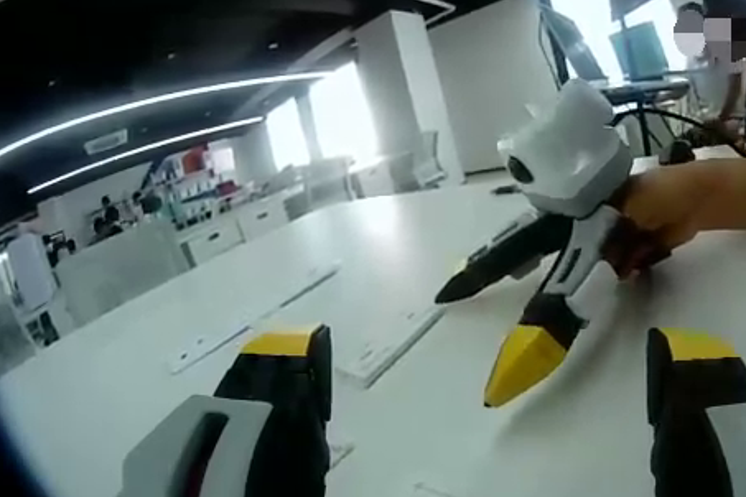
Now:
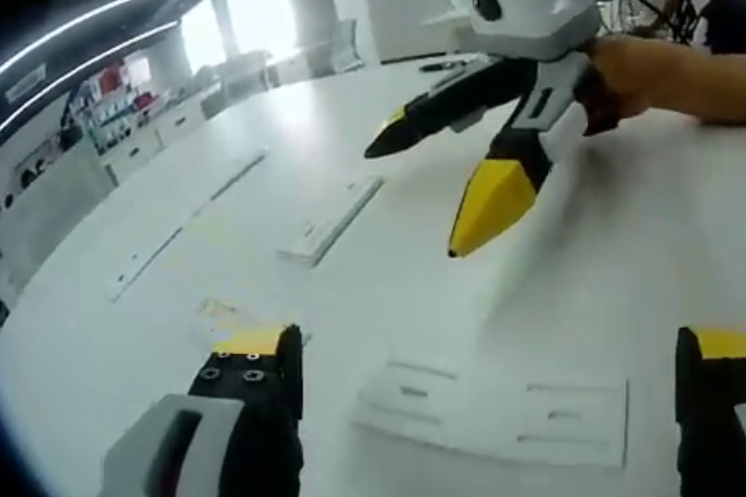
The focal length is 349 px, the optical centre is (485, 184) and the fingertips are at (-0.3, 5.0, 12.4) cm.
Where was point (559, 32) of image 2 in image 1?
[584, 190]
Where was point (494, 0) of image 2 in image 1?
[524, 167]
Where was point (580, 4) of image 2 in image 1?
[602, 157]
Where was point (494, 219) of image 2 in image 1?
[523, 378]
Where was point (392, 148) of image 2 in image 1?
[457, 296]
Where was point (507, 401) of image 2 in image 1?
out of view
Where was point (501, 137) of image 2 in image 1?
[533, 302]
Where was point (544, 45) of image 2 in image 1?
[573, 204]
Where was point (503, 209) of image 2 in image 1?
[530, 370]
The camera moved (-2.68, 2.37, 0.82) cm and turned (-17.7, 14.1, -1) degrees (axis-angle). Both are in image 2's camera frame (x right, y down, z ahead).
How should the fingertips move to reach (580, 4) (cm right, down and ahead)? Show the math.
Same point in image 1: (602, 157)
Lens distortion: too large to triangulate
Estimated depth ≈ 19.2 cm
Right of the camera ≈ 5.9 cm
Down from the camera ≈ -11.3 cm
From the fingertips = (right, down, depth) - fingertips = (5.9, -11.3, 19.2) - (-0.3, 5.0, 12.4) = (6.2, -16.3, 6.8) cm
Would the fingertips close on that exact spot? no
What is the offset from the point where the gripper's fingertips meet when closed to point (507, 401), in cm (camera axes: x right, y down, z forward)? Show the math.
Same point in image 1: out of view, so can't triangulate
Estimated depth ≈ 12.1 cm
Right of the camera ≈ 0.9 cm
Down from the camera ≈ 8.8 cm
From the fingertips = (right, down, depth) - fingertips = (0.9, 8.8, 12.1) - (-0.3, 5.0, 12.4) = (1.2, 3.8, -0.3) cm
Would the fingertips close on that exact spot? no
